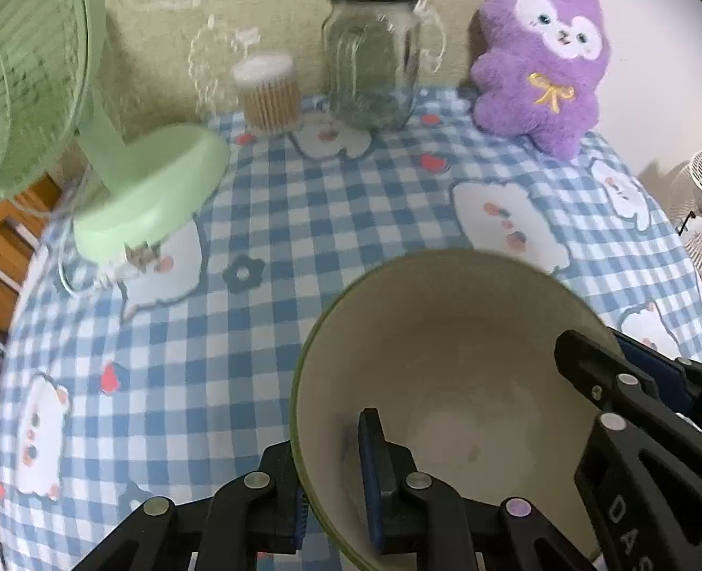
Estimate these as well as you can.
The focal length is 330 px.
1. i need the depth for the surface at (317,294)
Close to 196 mm.
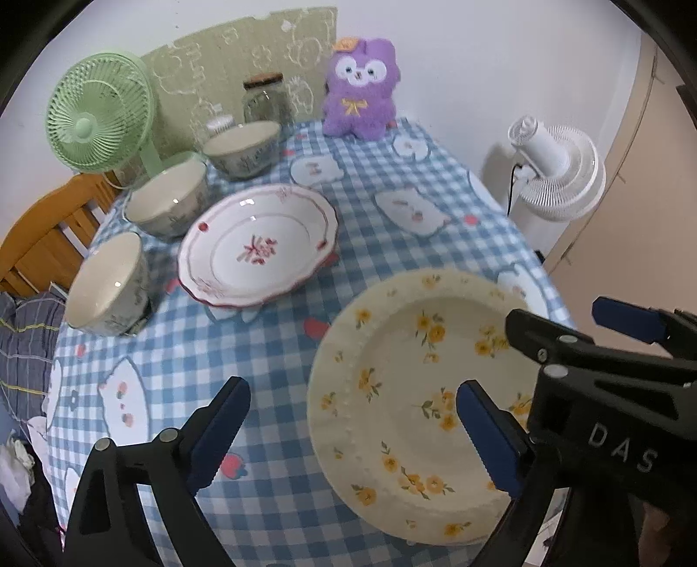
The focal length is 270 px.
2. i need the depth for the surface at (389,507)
Close to 124 mm.
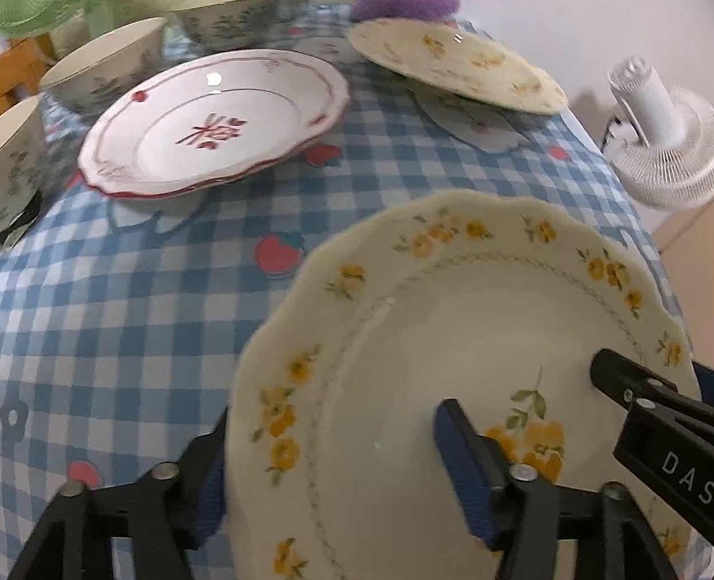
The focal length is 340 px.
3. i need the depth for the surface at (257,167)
Close to 143 mm.
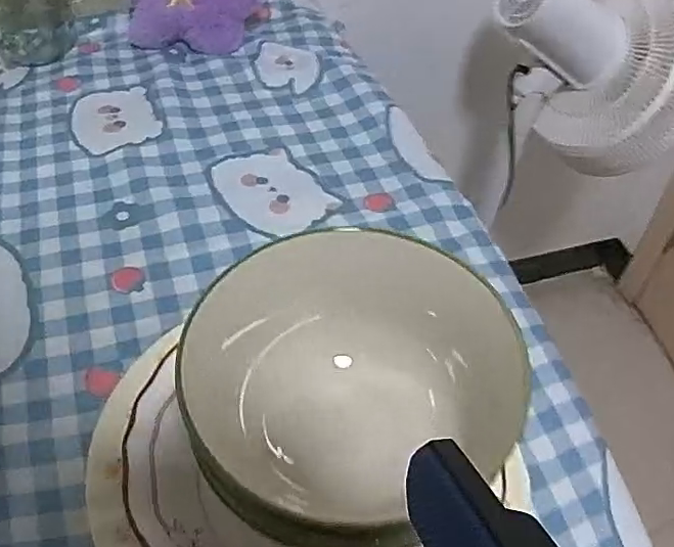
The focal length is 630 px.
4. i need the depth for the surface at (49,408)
Close to 326 mm.
